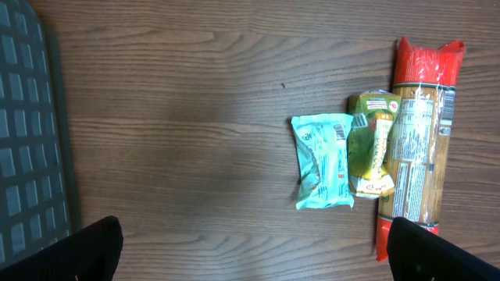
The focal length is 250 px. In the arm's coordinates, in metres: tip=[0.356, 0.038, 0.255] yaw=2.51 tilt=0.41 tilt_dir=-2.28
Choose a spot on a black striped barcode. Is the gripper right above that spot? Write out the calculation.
Black striped barcode: at (448, 106)
Spot straight below the gripper: (243, 155)
Offset right in the image: about 0.264 m
Offset up in the image: about 0.071 m
Image right, in the arm's axes = (cos(yaw), sin(yaw)) = (cos(2.51), sin(2.51)) = (-0.807, 0.590)
Image up, in the arm's axes = (-sin(yaw), cos(yaw)) = (-0.590, -0.807)
Move = offset right * image right + offset up * image up = 0.264 * (-0.807, 0.590) + 0.071 * (-0.590, -0.807) = (-0.255, 0.098) m
Target = tip + move = (0.356, 0.038) + (-0.255, 0.098) = (0.101, 0.136) m
Length of the move = sqrt((-0.255)^2 + 0.098^2) = 0.273 m
Lined up (within 0.02 m)? 0.273 >= 0.02, so no
